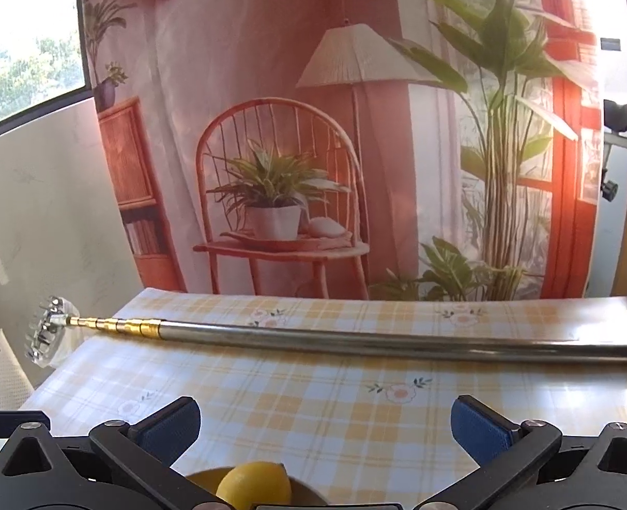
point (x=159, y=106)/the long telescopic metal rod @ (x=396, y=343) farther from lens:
point (x=159, y=106)
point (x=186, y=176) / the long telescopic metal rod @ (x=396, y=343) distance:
720 mm
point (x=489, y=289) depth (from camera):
772 mm
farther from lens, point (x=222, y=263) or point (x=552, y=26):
point (x=222, y=263)
